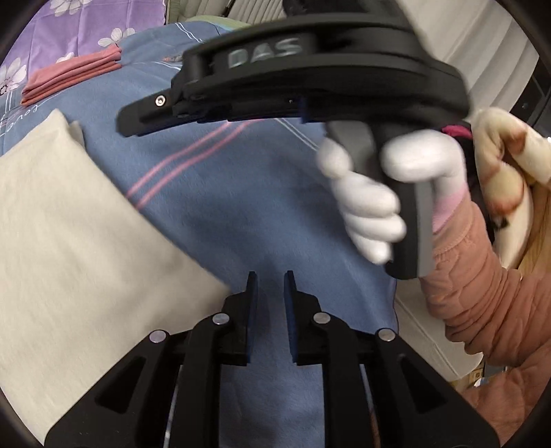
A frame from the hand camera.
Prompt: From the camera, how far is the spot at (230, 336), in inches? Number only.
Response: 2.8

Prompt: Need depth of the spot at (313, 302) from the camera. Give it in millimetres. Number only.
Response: 94

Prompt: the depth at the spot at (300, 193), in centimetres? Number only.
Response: 19.2

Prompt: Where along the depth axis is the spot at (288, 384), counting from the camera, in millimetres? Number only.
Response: 101

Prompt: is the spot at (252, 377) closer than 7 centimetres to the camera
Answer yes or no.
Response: No.

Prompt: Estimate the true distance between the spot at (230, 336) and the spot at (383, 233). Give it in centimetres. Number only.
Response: 9.2

